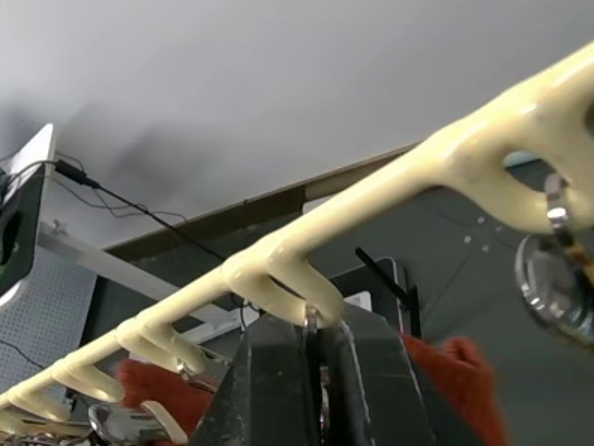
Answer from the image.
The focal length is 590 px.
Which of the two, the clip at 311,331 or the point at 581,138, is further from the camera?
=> The clip at 311,331.
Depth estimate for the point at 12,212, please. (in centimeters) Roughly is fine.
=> About 99 cm.
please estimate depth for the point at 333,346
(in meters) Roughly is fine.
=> About 0.08 m.
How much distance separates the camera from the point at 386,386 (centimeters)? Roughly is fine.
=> About 7 cm.
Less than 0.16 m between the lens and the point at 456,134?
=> Yes.
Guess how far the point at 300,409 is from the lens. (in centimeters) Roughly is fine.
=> About 7 cm.
